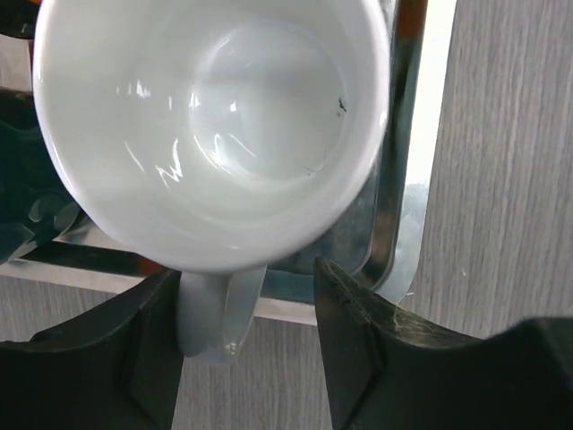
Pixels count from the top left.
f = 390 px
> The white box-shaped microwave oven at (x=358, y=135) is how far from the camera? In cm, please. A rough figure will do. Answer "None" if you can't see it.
None
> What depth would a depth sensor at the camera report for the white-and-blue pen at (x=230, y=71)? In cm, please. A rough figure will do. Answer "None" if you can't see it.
None
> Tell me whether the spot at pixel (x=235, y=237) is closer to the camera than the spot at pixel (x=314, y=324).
Yep
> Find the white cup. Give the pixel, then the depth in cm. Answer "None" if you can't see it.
(x=211, y=125), 13 cm
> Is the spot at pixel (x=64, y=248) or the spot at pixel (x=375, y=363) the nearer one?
The spot at pixel (x=375, y=363)
